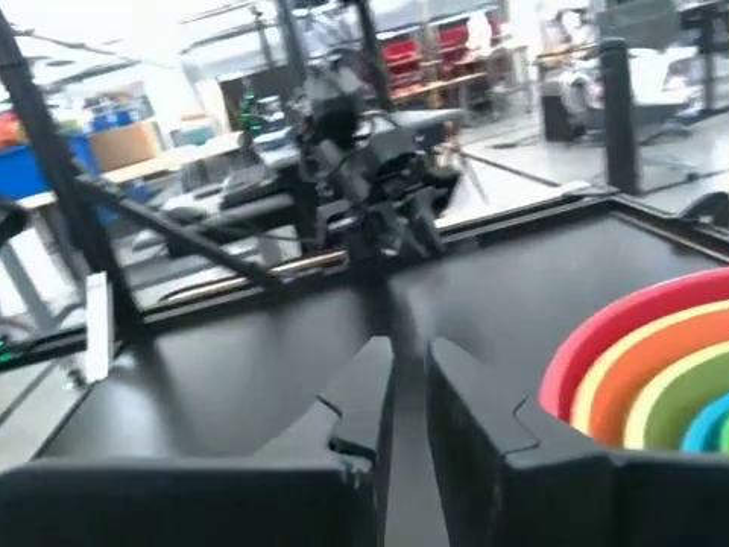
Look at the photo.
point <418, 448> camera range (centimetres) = 38.1
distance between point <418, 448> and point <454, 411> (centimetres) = 32.2
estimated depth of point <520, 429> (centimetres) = 6.5
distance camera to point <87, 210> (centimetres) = 63.2
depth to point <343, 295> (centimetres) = 70.1
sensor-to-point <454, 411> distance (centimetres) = 8.1
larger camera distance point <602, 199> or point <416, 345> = point <602, 199>
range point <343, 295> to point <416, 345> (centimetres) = 19.8
